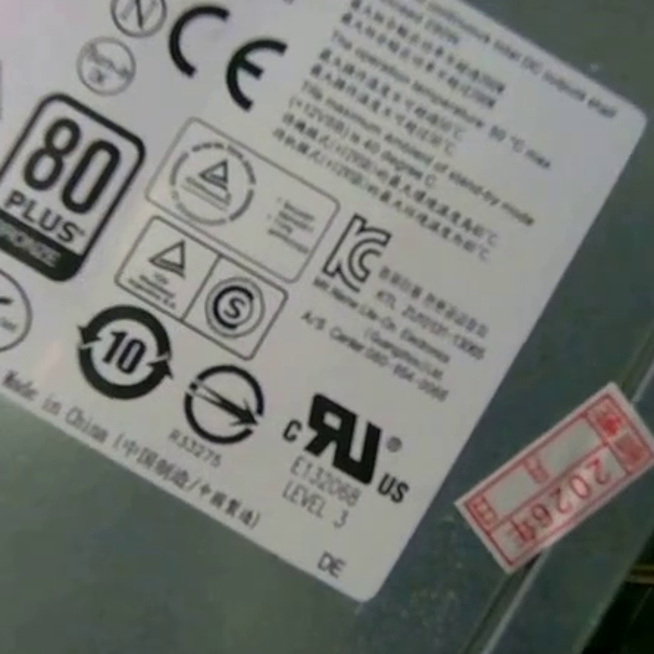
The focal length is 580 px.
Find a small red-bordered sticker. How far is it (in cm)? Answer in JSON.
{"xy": [572, 471], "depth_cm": 4.4}
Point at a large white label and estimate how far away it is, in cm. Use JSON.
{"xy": [254, 235], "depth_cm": 4.3}
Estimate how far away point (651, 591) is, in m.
0.19
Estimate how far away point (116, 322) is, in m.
0.04
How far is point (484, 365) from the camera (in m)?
0.04
